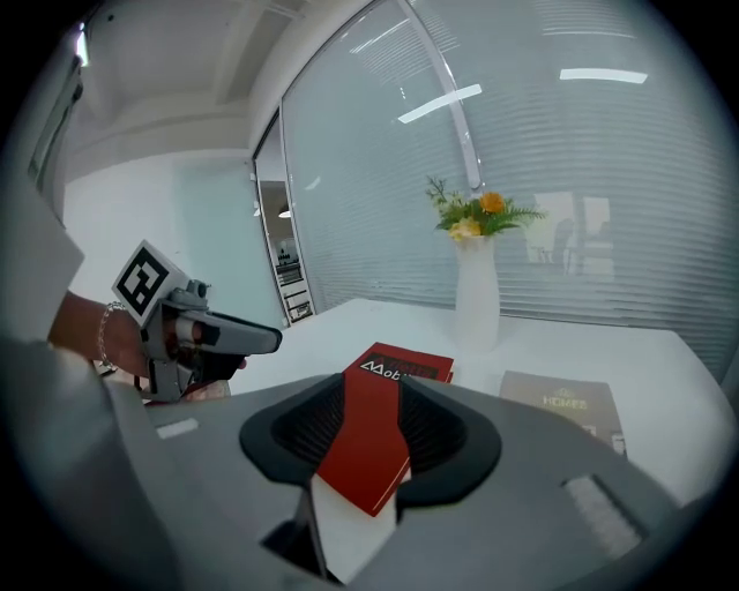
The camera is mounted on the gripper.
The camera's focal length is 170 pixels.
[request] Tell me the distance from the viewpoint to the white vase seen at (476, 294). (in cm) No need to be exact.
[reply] Around 30 cm.
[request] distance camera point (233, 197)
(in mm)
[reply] Approximately 1547 mm.
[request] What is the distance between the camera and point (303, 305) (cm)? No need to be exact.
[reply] The camera is 262 cm from point (303, 305).
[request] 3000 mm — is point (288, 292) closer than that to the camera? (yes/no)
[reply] Yes
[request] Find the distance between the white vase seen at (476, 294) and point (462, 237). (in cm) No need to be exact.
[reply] The distance is about 11 cm.
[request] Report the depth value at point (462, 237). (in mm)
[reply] Point (462, 237) sits about 279 mm away.
